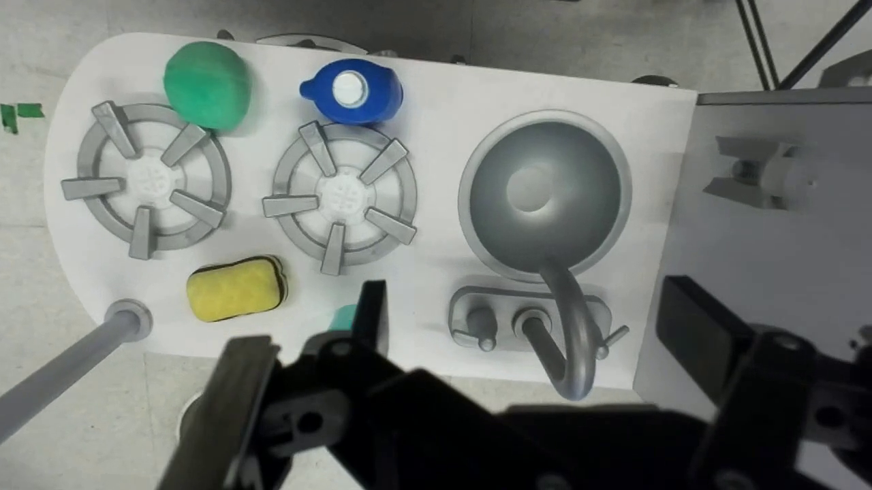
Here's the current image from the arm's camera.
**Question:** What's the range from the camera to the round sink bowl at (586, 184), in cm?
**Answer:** 46.9cm

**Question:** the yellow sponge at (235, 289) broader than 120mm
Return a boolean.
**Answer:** false

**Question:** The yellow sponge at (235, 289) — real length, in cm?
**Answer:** 8.8cm

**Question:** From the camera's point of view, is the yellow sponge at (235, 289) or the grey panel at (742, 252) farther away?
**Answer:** the yellow sponge

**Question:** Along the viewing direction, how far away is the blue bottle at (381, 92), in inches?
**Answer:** 15.4in

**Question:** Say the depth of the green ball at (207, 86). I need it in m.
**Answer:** 0.414m

